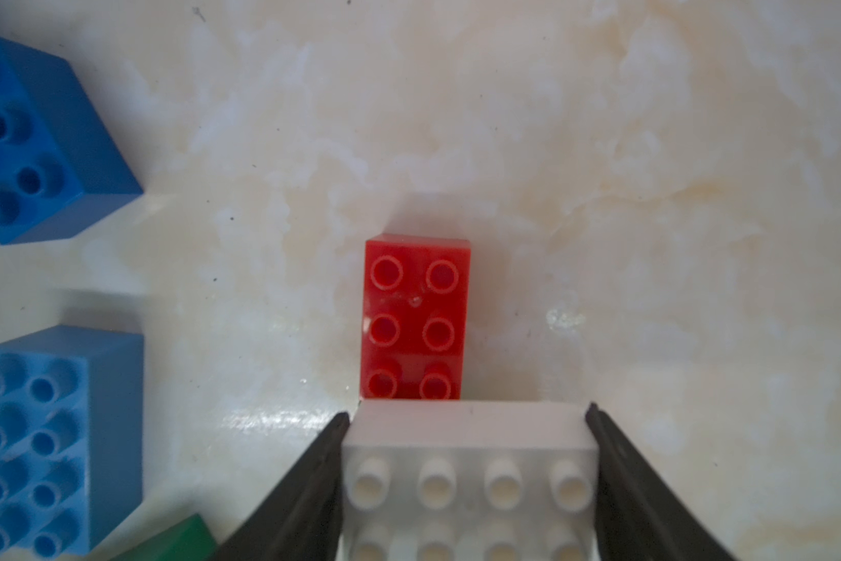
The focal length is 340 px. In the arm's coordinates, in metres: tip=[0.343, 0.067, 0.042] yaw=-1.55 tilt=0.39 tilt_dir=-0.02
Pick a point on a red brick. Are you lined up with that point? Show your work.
Red brick: at (416, 317)
Going straight down, the gripper lands at: (471, 440)
Error right in the picture ≈ -0.016 m
Error up in the picture ≈ 0.029 m
Picture right, in the arm's axes = (cos(yaw), sin(yaw)) = (cos(-1.55), sin(-1.55)) = (0.021, -1.000)
Picture up, in the arm's axes = (-sin(yaw), cos(yaw)) = (1.000, 0.021)
Move = error right × picture right + error up × picture up = -0.016 × (0.021, -1.000) + 0.029 × (1.000, 0.021) = (0.029, 0.017) m
Target = tip + move = (0.343, 0.067) + (0.029, 0.017) = (0.372, 0.084) m
Distance to move = √(0.029² + 0.017²) = 0.034 m
Lined up (within 0.02 m)? 0.034 ≥ 0.02, so no
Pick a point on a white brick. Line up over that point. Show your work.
White brick: at (468, 457)
Going straight down, the gripper lands at: (471, 440)
Error right in the picture ≈ -0.001 m
Error up in the picture ≈ 0.009 m (as if seen from straight overhead; perspective puts the point's pixel below the landing spot)
Picture right, in the arm's axes = (cos(yaw), sin(yaw)) = (cos(-1.55), sin(-1.55)) = (0.021, -1.000)
Picture up, in the arm's axes = (-sin(yaw), cos(yaw)) = (1.000, 0.021)
Move = error right × picture right + error up × picture up = -0.001 × (0.021, -1.000) + 0.009 × (1.000, 0.021) = (0.009, 0.001) m
Target = tip + move = (0.343, 0.067) + (0.009, 0.001) = (0.352, 0.068) m
Distance to move = √(0.009² + 0.001²) = 0.009 m
Lined up before the move (within 0.02 m)? 0.009 < 0.02, so yes
